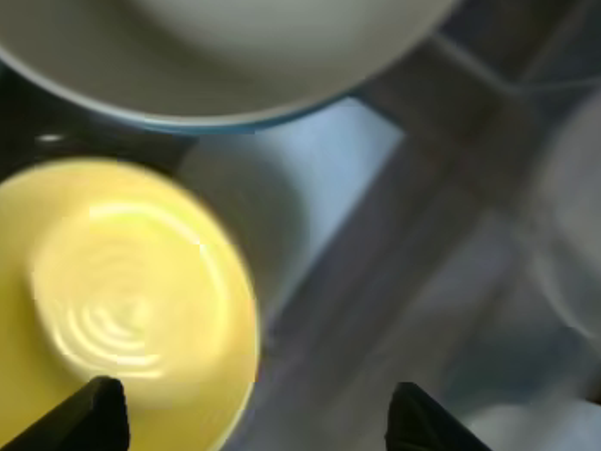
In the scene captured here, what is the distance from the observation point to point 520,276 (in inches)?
10.03

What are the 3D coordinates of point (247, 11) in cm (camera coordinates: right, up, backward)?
(-2.2, 8.6, -22.2)

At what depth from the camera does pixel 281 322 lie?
248 millimetres

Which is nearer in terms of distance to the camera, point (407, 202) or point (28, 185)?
point (28, 185)

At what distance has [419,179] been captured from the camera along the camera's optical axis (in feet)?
0.816

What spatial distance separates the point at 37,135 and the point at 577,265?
0.245 meters

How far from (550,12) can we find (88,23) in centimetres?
19.1

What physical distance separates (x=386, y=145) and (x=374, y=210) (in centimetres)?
2.9

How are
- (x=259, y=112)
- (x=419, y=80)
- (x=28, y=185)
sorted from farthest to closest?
1. (x=419, y=80)
2. (x=28, y=185)
3. (x=259, y=112)

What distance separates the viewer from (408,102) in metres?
0.246

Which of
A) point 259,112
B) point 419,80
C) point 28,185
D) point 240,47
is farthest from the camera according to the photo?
point 419,80

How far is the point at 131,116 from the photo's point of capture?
146mm

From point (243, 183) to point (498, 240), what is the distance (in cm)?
11.4

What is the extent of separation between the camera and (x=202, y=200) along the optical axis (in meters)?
0.243

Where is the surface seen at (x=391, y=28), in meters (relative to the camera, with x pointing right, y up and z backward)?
(0.027, 0.060, -0.172)

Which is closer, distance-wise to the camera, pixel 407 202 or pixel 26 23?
pixel 26 23

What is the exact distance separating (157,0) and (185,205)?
0.086 meters

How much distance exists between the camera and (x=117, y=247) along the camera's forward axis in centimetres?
21.5

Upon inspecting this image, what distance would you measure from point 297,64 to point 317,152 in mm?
39

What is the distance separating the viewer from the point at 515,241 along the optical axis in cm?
25.4

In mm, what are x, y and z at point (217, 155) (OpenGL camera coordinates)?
(-36, 30, -241)

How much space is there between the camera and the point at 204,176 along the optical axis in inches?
9.53

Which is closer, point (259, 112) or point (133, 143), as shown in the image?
point (259, 112)
